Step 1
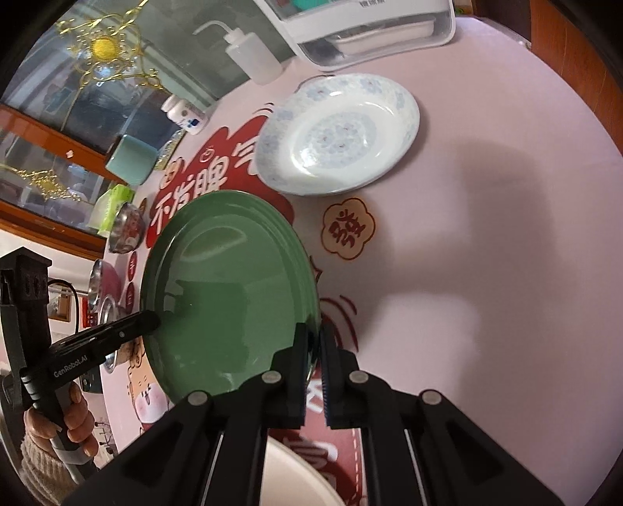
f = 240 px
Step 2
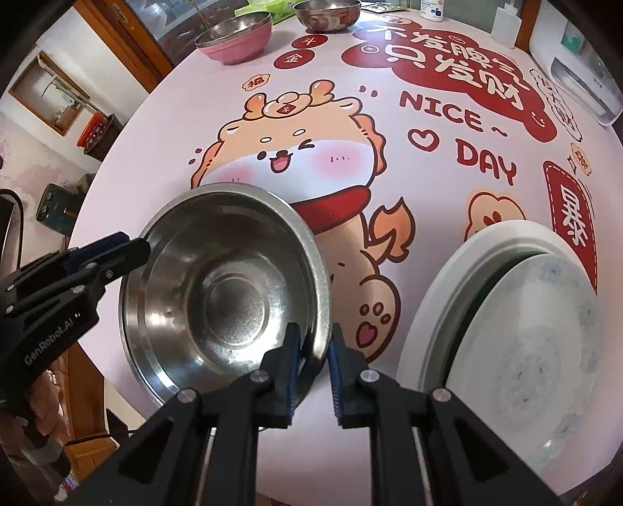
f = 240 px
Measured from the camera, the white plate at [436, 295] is 129 mm away.
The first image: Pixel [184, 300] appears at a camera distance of 176 mm.
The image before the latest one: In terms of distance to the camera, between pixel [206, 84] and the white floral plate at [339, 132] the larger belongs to pixel [206, 84].
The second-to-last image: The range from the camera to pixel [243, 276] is 155 mm.
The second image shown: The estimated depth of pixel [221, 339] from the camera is 163 mm.
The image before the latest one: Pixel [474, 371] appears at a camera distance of 135 mm.
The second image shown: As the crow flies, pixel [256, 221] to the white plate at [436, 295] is 119 mm.
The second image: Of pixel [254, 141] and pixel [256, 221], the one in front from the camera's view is pixel [256, 221].
